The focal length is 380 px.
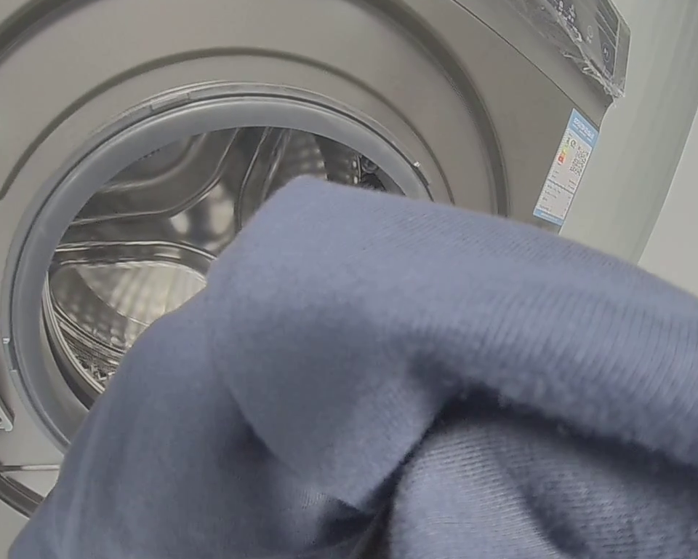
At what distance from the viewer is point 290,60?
192mm

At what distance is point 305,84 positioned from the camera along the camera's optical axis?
0.660 ft

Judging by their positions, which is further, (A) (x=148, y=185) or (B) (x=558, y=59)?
(A) (x=148, y=185)

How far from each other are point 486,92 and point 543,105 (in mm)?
69

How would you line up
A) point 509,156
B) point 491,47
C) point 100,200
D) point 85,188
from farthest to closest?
point 100,200 → point 509,156 → point 491,47 → point 85,188

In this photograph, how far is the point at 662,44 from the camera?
112.7cm

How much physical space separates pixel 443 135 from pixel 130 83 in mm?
195

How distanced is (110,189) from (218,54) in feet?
1.07

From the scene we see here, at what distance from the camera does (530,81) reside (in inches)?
9.95

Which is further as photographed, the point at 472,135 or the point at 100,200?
the point at 100,200

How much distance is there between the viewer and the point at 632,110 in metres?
1.21

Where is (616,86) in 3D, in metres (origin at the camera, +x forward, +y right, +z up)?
(0.288, 0.254, 0.197)

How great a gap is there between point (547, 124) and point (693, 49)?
7.136ft

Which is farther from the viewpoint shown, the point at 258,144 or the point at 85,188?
the point at 258,144

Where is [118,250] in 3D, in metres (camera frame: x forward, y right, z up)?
(0.455, -0.294, 0.038)

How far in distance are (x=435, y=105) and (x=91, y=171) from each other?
0.21 m

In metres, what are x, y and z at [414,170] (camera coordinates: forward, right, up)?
(0.252, 0.043, 0.075)

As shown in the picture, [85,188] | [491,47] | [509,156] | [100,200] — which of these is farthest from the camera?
[100,200]

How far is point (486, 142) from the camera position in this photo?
268mm

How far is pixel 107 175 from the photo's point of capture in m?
0.17

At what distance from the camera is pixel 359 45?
201mm

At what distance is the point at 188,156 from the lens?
43.6 cm

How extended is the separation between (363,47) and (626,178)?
1.78m
